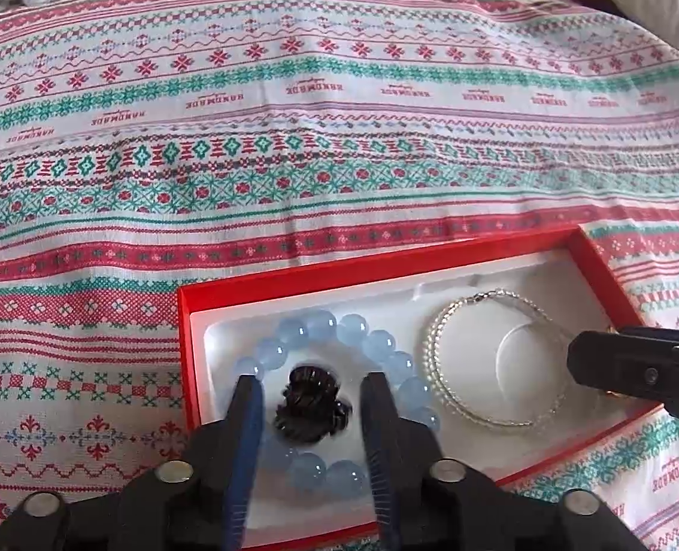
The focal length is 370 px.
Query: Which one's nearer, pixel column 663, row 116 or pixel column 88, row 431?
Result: That would be pixel column 88, row 431.
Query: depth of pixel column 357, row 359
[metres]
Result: Depth: 0.158 metres.
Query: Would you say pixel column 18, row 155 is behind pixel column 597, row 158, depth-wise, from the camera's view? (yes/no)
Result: No
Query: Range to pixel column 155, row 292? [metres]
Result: Close to 0.199 metres.
